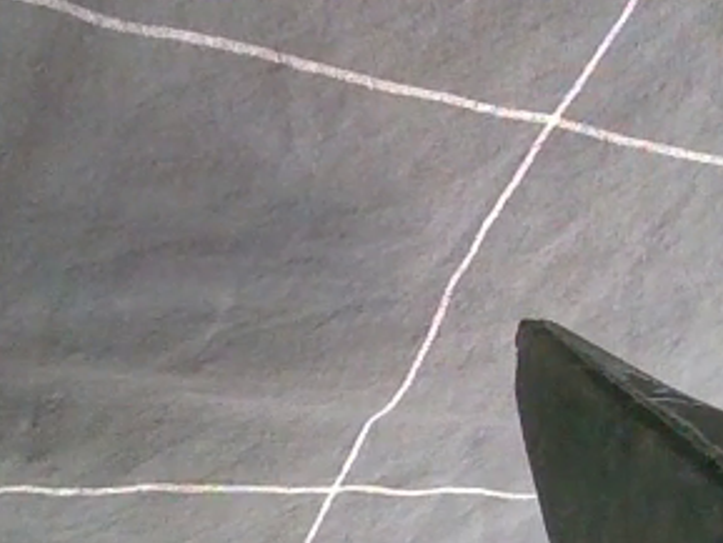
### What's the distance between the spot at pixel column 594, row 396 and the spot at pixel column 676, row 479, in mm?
23 millimeters

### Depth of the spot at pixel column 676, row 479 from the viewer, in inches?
4.0 inches

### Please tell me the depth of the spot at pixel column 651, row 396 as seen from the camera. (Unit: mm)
117 millimeters

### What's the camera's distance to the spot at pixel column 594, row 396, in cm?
12.4 centimeters

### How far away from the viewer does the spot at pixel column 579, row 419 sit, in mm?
128 millimeters

